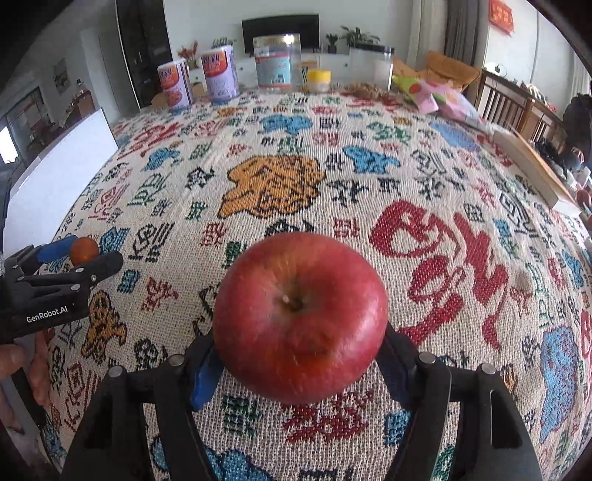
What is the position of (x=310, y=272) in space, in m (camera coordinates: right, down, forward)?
(0.004, 0.006, 0.081)

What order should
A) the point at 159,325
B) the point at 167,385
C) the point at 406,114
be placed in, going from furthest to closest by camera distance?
1. the point at 406,114
2. the point at 159,325
3. the point at 167,385

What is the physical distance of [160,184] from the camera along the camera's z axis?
0.672 ft

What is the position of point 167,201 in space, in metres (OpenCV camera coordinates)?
(-0.124, -0.050, 0.185)

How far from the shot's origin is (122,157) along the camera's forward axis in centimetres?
26.9

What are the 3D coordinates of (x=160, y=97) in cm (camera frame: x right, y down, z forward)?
(-167.9, -190.7, 188.5)

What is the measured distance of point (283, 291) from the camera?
79 millimetres

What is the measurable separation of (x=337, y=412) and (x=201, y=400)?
67 mm

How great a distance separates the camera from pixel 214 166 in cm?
21.1

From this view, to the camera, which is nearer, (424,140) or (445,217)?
(445,217)

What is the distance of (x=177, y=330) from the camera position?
11.7cm

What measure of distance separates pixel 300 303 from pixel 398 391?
1.97 inches

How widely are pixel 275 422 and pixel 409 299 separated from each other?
101mm

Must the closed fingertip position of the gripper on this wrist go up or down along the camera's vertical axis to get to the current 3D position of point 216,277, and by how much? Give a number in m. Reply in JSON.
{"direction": "up", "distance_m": 0.022}

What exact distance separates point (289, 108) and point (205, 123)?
0.442ft

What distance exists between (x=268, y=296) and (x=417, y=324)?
9.0 centimetres

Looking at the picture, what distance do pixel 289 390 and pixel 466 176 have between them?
270mm

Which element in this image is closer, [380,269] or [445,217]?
[380,269]

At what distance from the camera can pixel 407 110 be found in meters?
0.31

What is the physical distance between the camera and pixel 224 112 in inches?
12.38

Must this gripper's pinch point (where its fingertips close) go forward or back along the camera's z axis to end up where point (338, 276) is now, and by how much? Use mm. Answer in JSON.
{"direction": "back", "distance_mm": 49}

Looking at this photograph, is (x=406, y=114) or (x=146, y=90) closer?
(x=406, y=114)

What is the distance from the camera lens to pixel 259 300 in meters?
0.08

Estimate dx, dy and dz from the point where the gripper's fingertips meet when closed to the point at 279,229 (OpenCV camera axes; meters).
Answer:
(-0.014, -0.054, 0.030)

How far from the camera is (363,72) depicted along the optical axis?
308 millimetres

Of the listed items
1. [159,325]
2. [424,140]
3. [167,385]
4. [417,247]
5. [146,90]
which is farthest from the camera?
[146,90]

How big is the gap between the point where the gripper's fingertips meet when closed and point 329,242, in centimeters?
5.8
